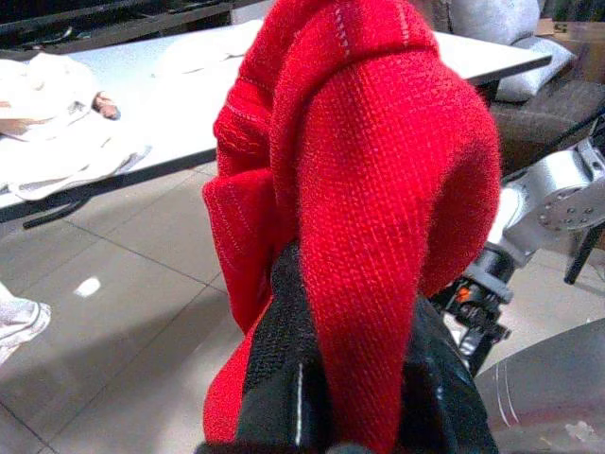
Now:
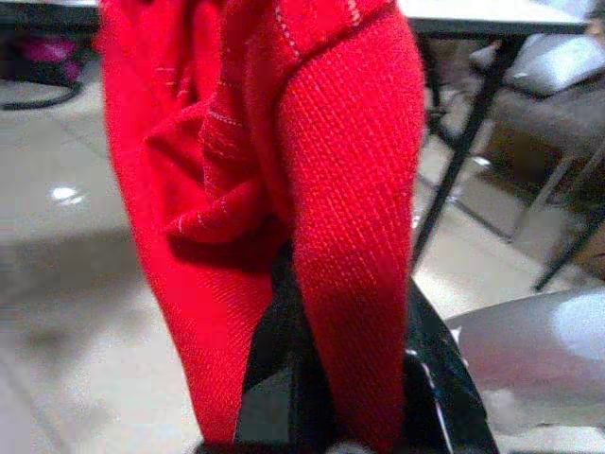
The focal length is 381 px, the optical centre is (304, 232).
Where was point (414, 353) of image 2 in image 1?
on the gripper
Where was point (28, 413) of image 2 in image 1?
out of view
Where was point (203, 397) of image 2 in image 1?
on the gripper
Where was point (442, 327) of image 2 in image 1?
on the gripper
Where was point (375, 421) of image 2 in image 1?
on the gripper
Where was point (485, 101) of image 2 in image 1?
hidden
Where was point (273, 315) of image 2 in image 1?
on the gripper
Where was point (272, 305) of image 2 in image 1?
on the gripper
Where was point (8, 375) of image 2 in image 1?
out of view
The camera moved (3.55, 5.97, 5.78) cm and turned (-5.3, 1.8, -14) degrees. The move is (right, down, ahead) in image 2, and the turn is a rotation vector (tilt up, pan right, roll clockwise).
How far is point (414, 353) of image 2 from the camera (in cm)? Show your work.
Match in image 1: it moves with the camera, so can't triangulate
Estimated depth ≈ 5.9 cm
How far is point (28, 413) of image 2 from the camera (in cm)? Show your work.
Match in image 1: out of view, so can't triangulate
Estimated depth ≈ 69.7 cm
